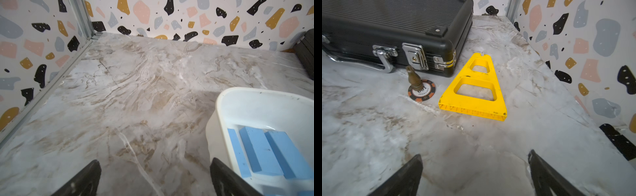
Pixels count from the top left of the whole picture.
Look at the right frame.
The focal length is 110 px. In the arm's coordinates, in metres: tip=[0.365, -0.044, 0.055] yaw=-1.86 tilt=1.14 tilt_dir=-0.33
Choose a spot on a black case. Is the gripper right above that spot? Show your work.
Black case: pixel (390, 22)
Spot straight below the gripper: (473, 167)
Offset right in the image ≈ -0.133 m
Offset up in the image ≈ 0.161 m
Image right, in the arm's axes = (cos(yaw), sin(yaw)) = (cos(-1.86), sin(-1.86)) = (-0.285, -0.958)
Image up, in the arm's axes = (-sin(yaw), cos(yaw)) = (0.958, -0.285)
Move = offset right × image right + offset up × image up = -0.133 × (-0.285, -0.958) + 0.161 × (0.958, -0.285) = (0.192, 0.082) m
Goal = tip + move = (0.365, -0.044) + (0.192, 0.082) = (0.557, 0.038) m
Length of the move = √(0.192² + 0.082²) = 0.209 m
Lined up (within 0.02 m)? 0.209 ≥ 0.02, so no
